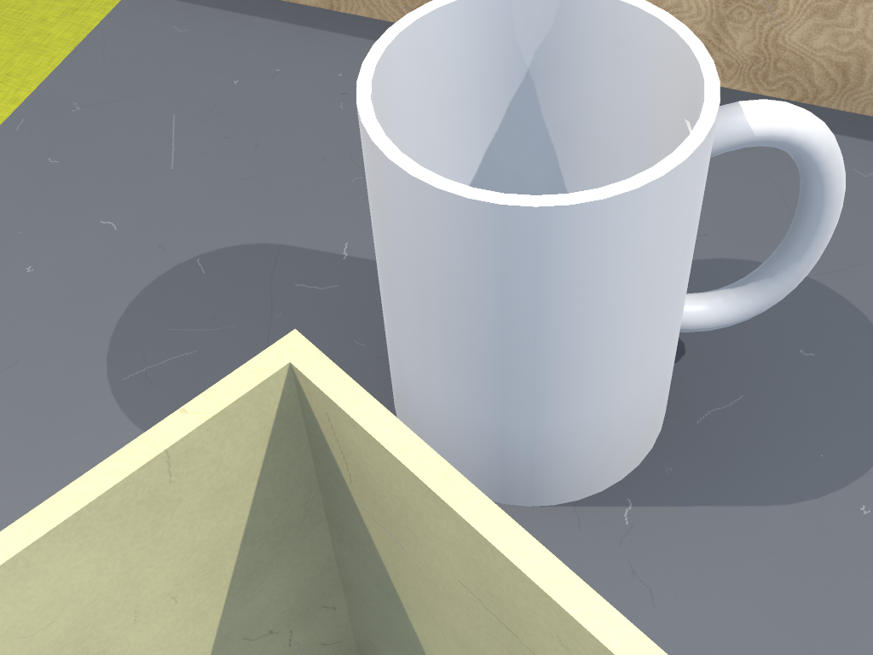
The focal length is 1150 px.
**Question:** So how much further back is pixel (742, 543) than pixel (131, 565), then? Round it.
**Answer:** ~11 cm

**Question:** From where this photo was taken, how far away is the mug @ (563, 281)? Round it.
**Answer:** ~22 cm

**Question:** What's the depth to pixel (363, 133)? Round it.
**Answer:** ~23 cm

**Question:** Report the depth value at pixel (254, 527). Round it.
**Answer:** ~18 cm

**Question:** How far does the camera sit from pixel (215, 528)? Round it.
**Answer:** ~18 cm

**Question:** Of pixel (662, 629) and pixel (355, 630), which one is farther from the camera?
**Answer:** pixel (662, 629)

